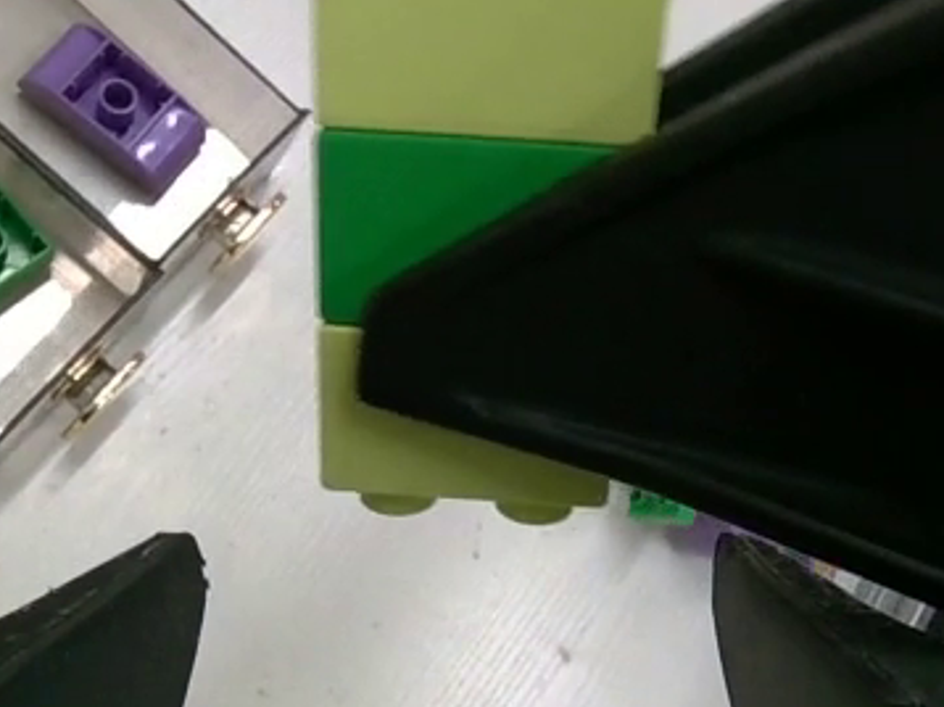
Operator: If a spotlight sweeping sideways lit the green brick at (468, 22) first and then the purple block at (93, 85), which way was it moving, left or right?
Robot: left
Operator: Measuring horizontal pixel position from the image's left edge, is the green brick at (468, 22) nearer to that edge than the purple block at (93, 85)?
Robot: no
